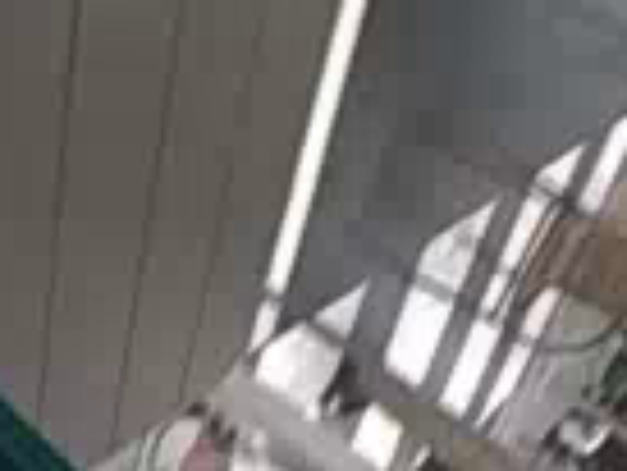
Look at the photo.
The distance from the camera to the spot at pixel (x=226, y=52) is 71.0 centimetres.
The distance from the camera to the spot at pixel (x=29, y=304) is 67.8 centimetres.
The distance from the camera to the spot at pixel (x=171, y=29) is 64.9 centimetres.
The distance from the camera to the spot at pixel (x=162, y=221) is 74.8 centimetres.
